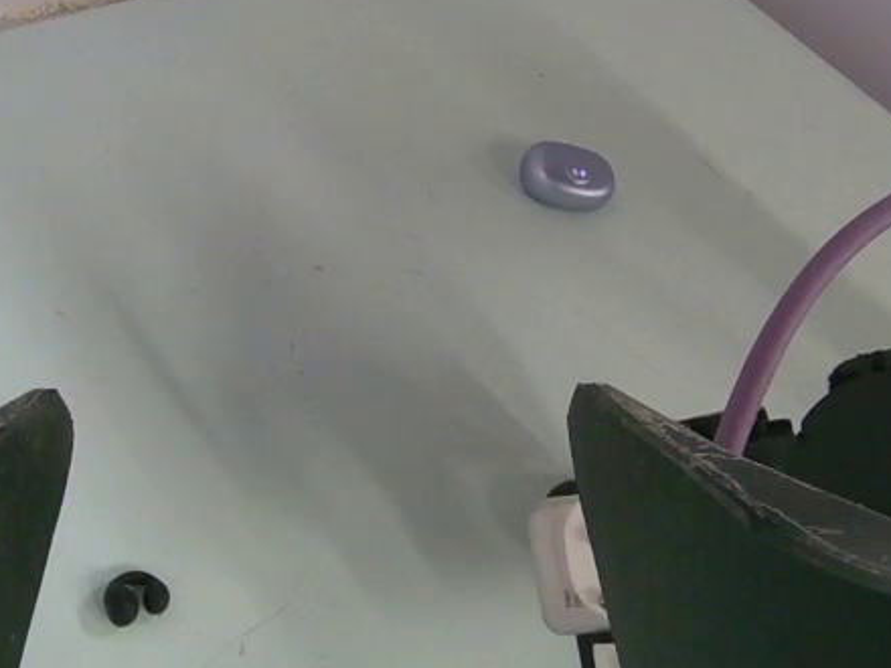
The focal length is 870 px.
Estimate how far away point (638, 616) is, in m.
0.117
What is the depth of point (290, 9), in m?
0.643
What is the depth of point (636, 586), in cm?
11.7
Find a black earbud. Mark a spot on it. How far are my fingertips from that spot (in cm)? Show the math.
Where the fingertips would meet: pixel (316, 408), depth ≈ 14.9 cm
Black earbud: pixel (138, 594), depth ≈ 37.2 cm
Ahead = object depth - fingertip depth = 37.2 - 14.9 = 22.3 cm
Right of the fingertips ≈ -7.9 cm
Down from the fingertips ≈ 10.8 cm
Straight-line distance = √(ahead² + right² + down²) = √(22.3² + (-7.9)² + 10.8²) = 26.0 cm
